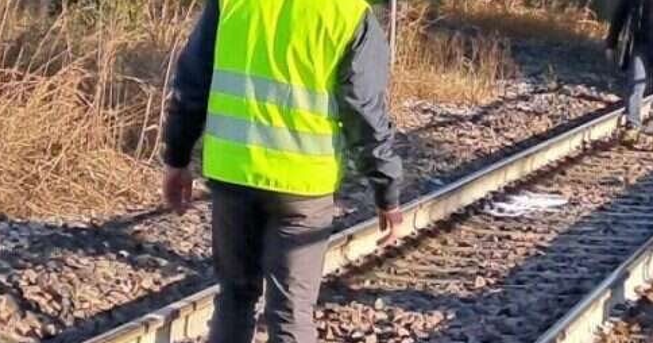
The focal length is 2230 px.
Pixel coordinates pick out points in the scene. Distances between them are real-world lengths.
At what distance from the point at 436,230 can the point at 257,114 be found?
6232mm

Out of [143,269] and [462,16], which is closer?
[143,269]

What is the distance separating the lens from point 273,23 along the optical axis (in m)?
6.52

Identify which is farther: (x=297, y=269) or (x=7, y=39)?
(x=7, y=39)

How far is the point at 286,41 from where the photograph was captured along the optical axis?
21.4 feet

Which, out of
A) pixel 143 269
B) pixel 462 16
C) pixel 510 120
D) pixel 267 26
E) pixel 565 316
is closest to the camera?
pixel 267 26

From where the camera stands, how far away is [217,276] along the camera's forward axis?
22.6 ft

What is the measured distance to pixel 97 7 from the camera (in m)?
17.2

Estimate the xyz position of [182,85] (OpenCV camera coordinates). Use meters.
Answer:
(-0.43, -0.26, 6.74)

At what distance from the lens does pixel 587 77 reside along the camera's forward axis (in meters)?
26.9

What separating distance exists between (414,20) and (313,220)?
17.8m

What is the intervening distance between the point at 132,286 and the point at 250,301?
365cm

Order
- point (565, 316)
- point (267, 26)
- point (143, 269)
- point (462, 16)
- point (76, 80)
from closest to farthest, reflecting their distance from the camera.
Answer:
point (267, 26), point (565, 316), point (143, 269), point (76, 80), point (462, 16)

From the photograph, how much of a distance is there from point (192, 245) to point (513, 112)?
10268mm

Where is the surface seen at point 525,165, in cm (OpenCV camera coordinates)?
(145, -4, 1622)

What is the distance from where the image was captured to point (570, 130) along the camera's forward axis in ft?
64.0

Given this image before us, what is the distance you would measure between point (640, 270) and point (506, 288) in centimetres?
66

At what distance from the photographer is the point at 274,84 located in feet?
21.4

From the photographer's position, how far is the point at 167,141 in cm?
681

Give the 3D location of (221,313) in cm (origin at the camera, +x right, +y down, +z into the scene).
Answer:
(-32, 44, 690)

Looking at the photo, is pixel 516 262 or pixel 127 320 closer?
pixel 127 320

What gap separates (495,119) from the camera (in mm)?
20624

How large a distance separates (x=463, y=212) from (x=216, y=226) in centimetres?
696
